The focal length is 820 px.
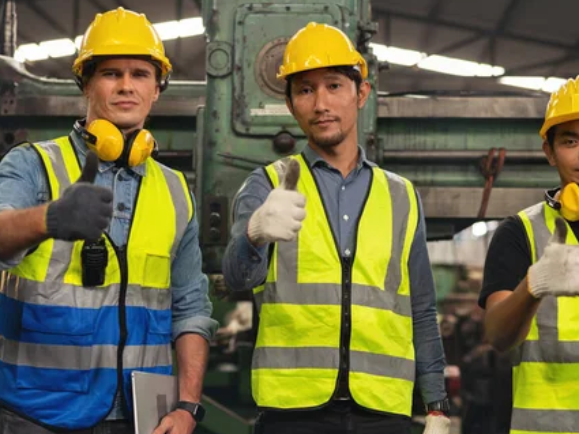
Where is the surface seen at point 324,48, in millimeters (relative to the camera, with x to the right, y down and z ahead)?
(83, -397, 1924)

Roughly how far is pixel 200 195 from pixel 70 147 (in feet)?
3.84

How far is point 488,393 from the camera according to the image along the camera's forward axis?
6.95m

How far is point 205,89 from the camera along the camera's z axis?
3.32m

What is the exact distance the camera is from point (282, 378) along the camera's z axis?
1781 millimetres

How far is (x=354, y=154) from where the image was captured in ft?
6.54

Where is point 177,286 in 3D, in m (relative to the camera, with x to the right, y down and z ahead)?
(-0.25, 0.15, 1.84)

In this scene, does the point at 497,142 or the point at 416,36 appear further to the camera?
the point at 416,36

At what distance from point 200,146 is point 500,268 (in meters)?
1.46

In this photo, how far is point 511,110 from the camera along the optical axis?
3089 mm

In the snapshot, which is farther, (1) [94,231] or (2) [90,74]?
(2) [90,74]

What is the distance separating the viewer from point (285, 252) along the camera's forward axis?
6.03 ft

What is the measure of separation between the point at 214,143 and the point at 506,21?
7549 mm

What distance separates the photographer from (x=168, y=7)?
10.1m

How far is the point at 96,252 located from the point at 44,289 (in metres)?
0.12

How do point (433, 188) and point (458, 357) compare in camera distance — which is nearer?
point (433, 188)

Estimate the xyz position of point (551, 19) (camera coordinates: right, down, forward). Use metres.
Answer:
(3.00, -2.26, 9.27)

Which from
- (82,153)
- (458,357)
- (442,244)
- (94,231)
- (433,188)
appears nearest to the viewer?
(94,231)

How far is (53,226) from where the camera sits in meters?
1.44

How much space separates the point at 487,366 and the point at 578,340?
5538mm

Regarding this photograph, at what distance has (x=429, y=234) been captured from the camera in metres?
3.27

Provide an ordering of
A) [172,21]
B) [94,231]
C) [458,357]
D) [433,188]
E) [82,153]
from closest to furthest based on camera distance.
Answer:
[94,231]
[82,153]
[433,188]
[458,357]
[172,21]

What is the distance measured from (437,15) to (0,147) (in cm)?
767
